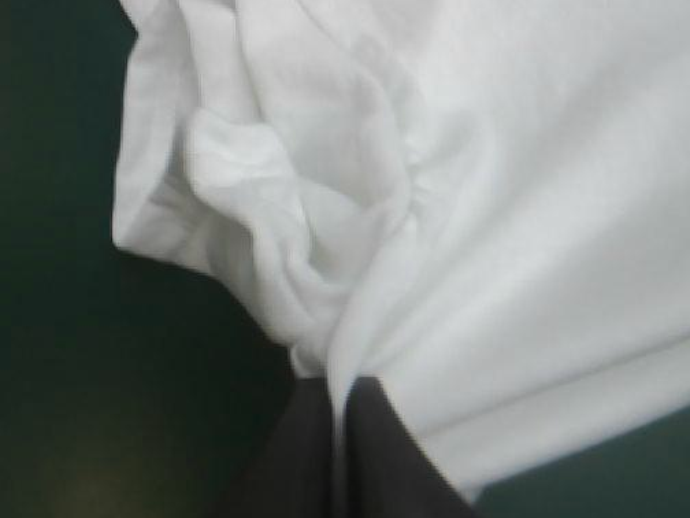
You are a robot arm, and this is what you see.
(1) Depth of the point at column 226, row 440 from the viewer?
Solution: 22.8 cm
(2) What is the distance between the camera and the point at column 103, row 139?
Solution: 24.0 cm
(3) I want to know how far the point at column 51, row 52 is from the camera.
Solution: 24.3 cm
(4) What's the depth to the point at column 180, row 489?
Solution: 22.7 cm
